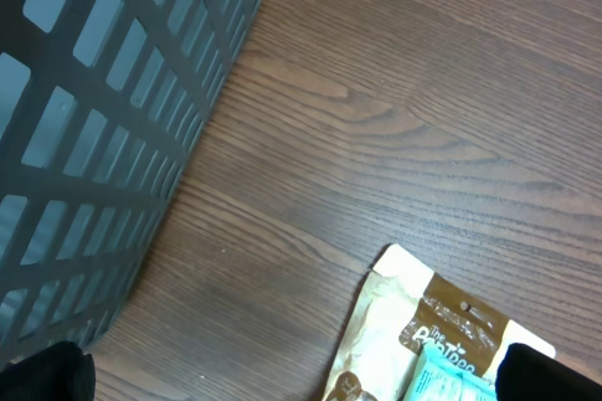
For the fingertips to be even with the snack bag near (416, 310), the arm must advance 178 mm.
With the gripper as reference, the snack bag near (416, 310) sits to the right.
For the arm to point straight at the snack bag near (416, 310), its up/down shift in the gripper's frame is 123 mm down.
